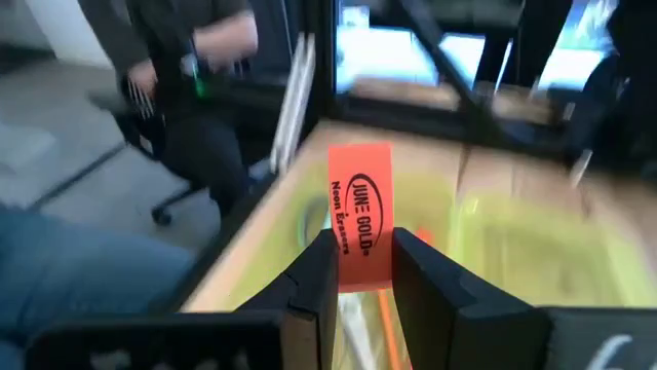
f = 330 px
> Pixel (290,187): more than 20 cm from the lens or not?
Yep.
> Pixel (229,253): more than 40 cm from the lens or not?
Nope.
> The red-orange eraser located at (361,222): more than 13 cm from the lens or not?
Nope.
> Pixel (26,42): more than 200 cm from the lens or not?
Yep.
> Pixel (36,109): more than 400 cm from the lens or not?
Nope.
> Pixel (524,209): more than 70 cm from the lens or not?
Nope.
